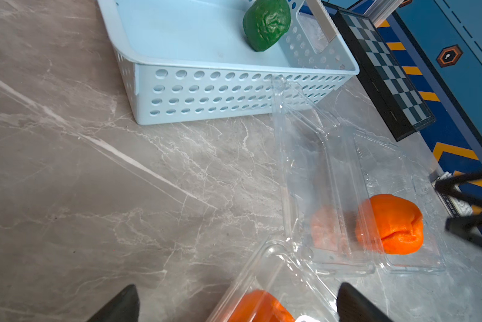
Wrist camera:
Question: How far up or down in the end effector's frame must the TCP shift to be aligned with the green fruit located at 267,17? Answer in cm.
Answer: Move the gripper 14.9cm up.

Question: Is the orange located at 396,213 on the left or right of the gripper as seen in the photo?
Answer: Right, no doubt.

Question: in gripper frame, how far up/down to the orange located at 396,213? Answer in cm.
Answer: You'd move 6.2cm down.

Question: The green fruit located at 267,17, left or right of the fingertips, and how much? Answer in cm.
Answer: Around 3.7cm right.

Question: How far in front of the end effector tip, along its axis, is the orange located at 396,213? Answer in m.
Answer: 0.147m or so.

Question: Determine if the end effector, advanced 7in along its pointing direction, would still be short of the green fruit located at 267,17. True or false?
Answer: true

